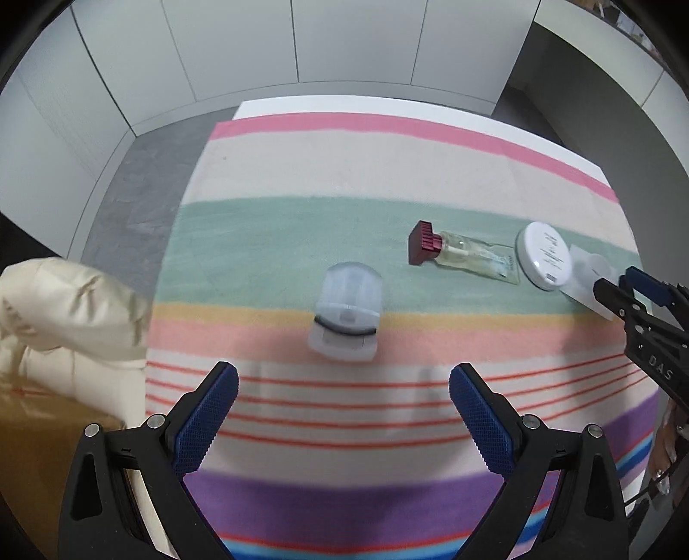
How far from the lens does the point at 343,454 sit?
137 mm

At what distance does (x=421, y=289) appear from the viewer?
0.169 meters

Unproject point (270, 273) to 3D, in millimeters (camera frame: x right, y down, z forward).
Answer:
(-48, -11, 171)

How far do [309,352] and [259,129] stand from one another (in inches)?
8.53

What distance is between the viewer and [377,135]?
0.217m

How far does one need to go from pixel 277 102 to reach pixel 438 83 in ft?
3.516

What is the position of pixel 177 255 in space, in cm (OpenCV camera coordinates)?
(-12.8, -2.7, 17.5)

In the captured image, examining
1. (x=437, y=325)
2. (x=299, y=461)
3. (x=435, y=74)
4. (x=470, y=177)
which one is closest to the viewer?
(x=299, y=461)

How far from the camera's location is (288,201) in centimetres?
19.0

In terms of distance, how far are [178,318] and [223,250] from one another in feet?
0.192

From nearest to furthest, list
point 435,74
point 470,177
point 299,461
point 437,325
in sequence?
point 299,461
point 437,325
point 470,177
point 435,74

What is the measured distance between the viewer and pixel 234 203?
0.190 meters

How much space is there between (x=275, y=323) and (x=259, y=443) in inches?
3.03

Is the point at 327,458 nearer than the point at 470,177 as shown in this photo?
Yes

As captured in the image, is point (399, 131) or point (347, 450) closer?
point (347, 450)

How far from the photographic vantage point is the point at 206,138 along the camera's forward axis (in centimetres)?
86.2

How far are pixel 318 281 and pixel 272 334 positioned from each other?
0.144ft

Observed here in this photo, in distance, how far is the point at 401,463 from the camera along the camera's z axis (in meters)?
0.135

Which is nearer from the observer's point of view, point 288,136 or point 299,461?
point 299,461

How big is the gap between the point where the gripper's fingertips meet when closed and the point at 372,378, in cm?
3.2

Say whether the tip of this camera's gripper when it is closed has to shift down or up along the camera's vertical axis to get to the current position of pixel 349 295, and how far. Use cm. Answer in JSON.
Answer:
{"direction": "up", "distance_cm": 3.2}

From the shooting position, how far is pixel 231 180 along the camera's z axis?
0.649 feet

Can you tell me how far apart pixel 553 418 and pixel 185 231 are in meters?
0.326

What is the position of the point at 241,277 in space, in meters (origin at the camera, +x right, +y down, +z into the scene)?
(-0.068, -0.009, 0.170)

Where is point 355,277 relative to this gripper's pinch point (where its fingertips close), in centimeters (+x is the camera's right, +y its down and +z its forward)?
(0.8, -4.3, 2.7)

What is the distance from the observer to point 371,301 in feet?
0.501

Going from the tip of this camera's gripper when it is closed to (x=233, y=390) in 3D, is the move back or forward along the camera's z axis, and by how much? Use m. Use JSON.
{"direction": "back", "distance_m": 0.027}
